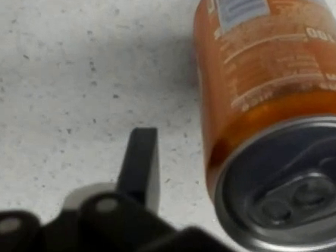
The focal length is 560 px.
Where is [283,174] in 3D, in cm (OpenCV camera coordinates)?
(3.2, 1.3, 15.3)

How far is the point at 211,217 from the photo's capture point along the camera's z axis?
0.30m

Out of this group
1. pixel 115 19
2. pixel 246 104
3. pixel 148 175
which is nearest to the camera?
pixel 148 175

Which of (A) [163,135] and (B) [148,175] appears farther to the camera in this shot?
(A) [163,135]

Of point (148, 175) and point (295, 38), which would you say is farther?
point (295, 38)

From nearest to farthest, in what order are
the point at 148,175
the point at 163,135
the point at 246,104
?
the point at 148,175 → the point at 246,104 → the point at 163,135

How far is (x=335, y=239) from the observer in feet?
0.55

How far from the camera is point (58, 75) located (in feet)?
0.82

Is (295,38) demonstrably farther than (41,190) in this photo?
No

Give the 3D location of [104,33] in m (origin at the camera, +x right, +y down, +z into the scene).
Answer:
(-0.027, -0.039, 0.237)

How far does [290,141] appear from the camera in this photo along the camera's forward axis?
147mm

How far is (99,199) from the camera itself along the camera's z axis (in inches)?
4.66

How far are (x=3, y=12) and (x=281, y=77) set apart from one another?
131 mm

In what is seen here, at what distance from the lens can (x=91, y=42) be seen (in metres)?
0.24

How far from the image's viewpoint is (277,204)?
0.16m

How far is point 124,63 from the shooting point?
0.24 m

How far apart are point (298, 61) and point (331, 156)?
0.097ft

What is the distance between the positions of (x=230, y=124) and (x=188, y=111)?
107 mm

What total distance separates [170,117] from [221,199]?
10.8 cm

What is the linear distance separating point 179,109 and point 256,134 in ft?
0.38

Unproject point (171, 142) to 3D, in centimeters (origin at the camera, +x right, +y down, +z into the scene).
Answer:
(0.2, 0.8, 26.9)

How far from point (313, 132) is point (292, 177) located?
15 mm

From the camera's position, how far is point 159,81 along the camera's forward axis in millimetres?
250
